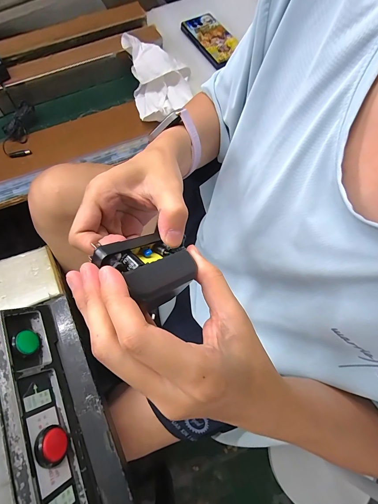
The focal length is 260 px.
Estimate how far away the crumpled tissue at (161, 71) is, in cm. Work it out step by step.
Edges: (128, 33), (149, 121)
Real size ≈ 17.1 cm
Size in pixels = √((149 − 128)² + (121 − 33)²) = 90 px
Distance from the camera = focal length × real size ÷ size in pixels = 260 × 17.1 ÷ 90 = 49.4 cm
